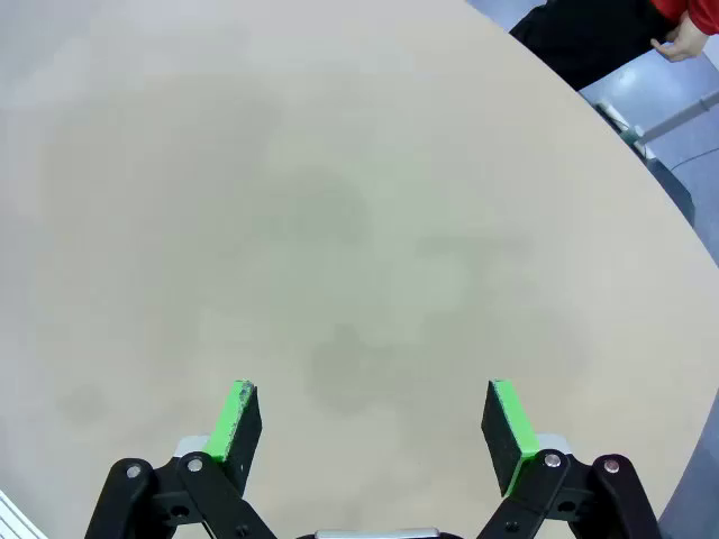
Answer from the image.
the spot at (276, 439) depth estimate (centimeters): 24.3
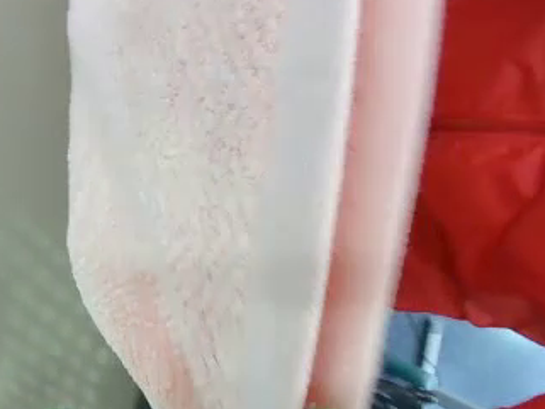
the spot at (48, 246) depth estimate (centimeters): 51.0
